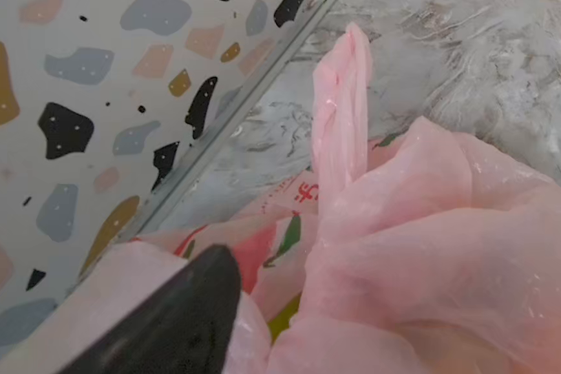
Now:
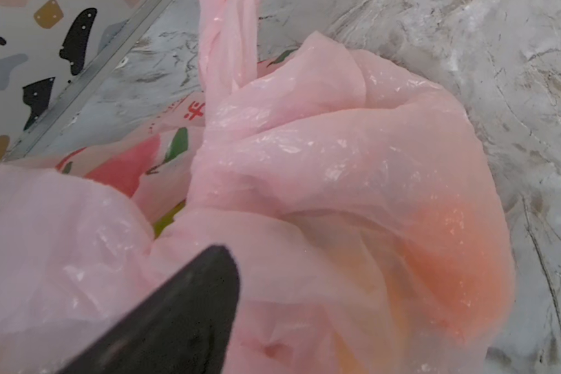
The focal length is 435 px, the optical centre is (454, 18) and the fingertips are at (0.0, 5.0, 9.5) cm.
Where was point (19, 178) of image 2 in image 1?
[154, 262]
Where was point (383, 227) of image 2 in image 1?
[498, 348]
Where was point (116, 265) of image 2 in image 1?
[236, 373]
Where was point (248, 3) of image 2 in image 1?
[360, 89]
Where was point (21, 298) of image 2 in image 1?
out of view
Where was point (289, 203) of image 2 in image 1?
[401, 311]
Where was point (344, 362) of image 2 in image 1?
out of view
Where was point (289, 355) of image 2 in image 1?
out of view
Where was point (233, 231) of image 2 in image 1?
[347, 345]
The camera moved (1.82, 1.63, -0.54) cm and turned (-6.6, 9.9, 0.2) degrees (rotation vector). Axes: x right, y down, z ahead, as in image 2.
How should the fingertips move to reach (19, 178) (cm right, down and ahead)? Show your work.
In image 1: (154, 262)
Lens distortion: small, but non-square pixels can throw off triangulation
Depth ≈ 15.9 cm
Right of the camera ≈ -16.0 cm
Down from the camera ≈ 5.5 cm
From the fingertips = (right, down, depth) − fingertips = (-16.0, 5.5, 15.9) − (0.0, 5.0, 9.5) = (-16.0, 0.5, 6.4) cm
Between the fingers? no
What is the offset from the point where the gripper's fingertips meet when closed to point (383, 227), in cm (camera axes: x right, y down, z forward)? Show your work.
In image 1: (498, 348)
Lens distortion: small, but non-square pixels can throw off triangulation
Depth ≈ 19.6 cm
Right of the camera ≈ -3.2 cm
Down from the camera ≈ 8.8 cm
From the fingertips = (right, down, depth) − fingertips = (-3.2, 8.8, 19.6) − (0.0, 5.0, 9.5) = (-3.2, 3.8, 10.1) cm
Between the fingers? no
